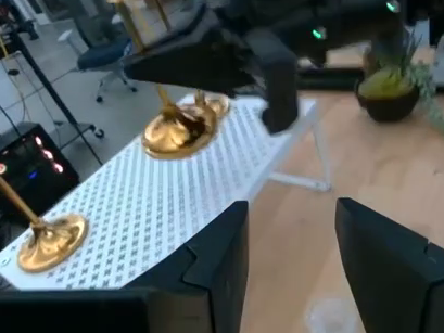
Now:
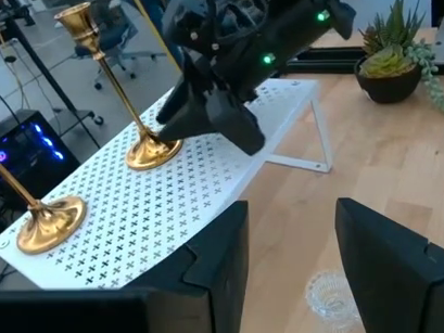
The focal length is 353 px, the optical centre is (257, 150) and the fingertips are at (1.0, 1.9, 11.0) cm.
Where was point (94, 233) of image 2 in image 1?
[95, 252]
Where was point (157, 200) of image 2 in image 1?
[158, 220]
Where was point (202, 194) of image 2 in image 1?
[203, 216]
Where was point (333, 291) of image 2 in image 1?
[332, 313]
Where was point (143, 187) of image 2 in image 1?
[144, 206]
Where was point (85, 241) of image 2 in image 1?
[85, 260]
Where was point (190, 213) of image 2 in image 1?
[191, 233]
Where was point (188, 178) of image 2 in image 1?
[189, 199]
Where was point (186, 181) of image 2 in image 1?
[186, 202]
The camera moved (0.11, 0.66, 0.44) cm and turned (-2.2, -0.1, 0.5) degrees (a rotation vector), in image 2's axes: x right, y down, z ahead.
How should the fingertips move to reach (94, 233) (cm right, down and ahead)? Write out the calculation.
In image 1: (95, 252)
Lens distortion: small
Corrected for the turn = (95, 252) rotated by (2.2, 0.1, -0.5) degrees = (98, 239)
Disparity in y = 239 - 233 = 6 px, too small to triangulate
Estimated depth: about 30.9 cm
Right of the camera = (x - centre x) * depth / focal length = (94 - 257) * 30.9 / 353 = -14.3 cm
Down from the camera = (y - centre y) * depth / focal length = (233 - 150) * 30.9 / 353 = 7.3 cm
From the fingertips = (right, down, depth) - fingertips = (-14.3, 7.3, 30.9) - (1.0, 1.9, 11.0) = (-15.3, 5.4, 19.9) cm
Would the fingertips close on that exact spot? no
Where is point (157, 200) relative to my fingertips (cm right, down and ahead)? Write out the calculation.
In image 1: (158, 220)
Lens distortion: small
Corrected for the turn = (158, 220) rotated by (2.2, 0.1, -0.5) degrees = (160, 207)
Disparity in y = 207 - 200 = 7 px, too small to triangulate
Estimated depth: about 32.0 cm
Right of the camera = (x - centre x) * depth / focal length = (157 - 257) * 32.0 / 353 = -9.1 cm
Down from the camera = (y - centre y) * depth / focal length = (200 - 150) * 32.0 / 353 = 4.5 cm
From the fingertips = (right, down, depth) - fingertips = (-9.1, 4.5, 32.0) - (1.0, 1.9, 11.0) = (-10.1, 2.6, 21.0) cm
Would the fingertips close on that exact spot? no
